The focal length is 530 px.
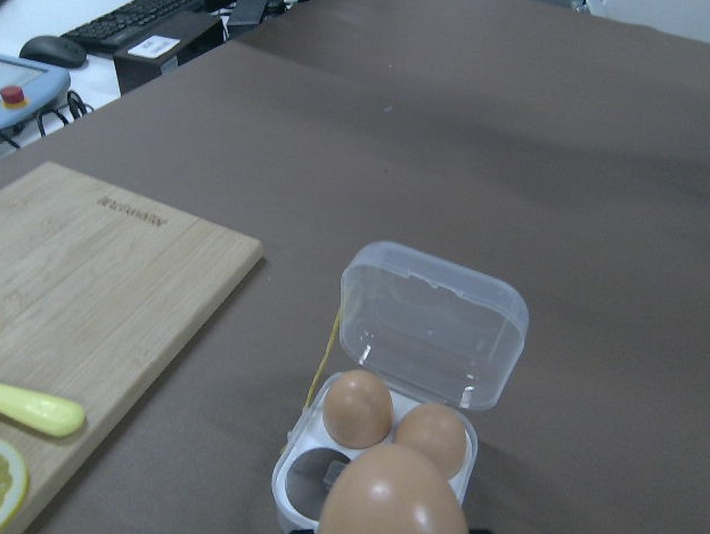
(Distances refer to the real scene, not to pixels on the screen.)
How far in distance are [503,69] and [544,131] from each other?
0.645 feet

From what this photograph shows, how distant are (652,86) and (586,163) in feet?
1.057

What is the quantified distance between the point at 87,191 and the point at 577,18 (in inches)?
39.27

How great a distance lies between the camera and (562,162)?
0.640 meters

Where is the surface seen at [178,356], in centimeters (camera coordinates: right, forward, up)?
(-12.8, 38.3, -6.5)

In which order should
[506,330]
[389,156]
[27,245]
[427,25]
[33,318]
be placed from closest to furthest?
1. [506,330]
2. [33,318]
3. [27,245]
4. [389,156]
5. [427,25]

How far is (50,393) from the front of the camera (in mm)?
332

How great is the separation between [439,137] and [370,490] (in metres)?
0.566

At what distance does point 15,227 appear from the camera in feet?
1.451

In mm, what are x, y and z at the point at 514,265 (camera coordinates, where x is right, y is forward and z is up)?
(148, 493, 2)

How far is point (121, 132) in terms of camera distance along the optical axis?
0.597 metres

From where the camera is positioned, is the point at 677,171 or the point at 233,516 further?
the point at 677,171

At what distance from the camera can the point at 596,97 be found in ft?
2.581

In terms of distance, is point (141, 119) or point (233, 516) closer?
point (233, 516)

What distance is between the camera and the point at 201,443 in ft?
1.101

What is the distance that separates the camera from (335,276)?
460mm

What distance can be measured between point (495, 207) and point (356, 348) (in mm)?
290

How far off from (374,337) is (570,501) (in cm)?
15.8

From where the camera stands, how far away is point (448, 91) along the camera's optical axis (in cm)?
75.8

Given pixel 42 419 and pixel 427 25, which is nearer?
pixel 42 419

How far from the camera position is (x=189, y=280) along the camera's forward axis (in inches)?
16.46

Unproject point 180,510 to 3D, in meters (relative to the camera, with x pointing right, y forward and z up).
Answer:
(-0.100, 0.304, -0.140)

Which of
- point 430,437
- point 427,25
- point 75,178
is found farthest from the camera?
point 427,25
